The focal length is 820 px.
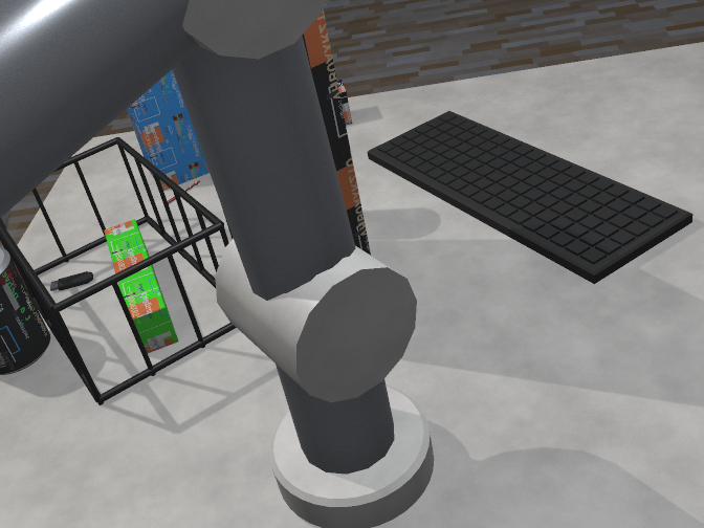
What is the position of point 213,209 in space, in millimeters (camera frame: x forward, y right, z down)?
(985, -168, -66)

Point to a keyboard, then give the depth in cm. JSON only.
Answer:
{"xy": [531, 195], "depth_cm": 86.0}

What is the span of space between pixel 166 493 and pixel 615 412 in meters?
0.353

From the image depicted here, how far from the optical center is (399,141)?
1.003 metres

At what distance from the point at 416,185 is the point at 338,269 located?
0.480m

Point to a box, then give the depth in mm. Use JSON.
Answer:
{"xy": [140, 287], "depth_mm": 798}

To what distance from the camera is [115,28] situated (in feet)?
1.069

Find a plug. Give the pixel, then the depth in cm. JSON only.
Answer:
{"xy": [71, 281], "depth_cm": 89.7}

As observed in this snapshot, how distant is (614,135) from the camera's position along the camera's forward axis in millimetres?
960

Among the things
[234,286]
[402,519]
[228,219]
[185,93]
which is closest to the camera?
[185,93]

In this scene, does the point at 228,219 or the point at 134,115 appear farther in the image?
the point at 134,115

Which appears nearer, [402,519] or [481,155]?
[402,519]

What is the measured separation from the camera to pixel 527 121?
1.024 meters

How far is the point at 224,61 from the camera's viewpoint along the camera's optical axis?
15.64 inches

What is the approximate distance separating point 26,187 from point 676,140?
788 millimetres

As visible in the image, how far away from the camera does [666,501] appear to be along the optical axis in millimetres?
567

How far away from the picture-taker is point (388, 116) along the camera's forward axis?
1.100 meters

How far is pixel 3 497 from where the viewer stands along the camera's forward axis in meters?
0.667

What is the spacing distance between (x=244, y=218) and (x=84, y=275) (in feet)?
1.657

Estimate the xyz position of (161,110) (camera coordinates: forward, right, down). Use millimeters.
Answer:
(992, -232, -187)
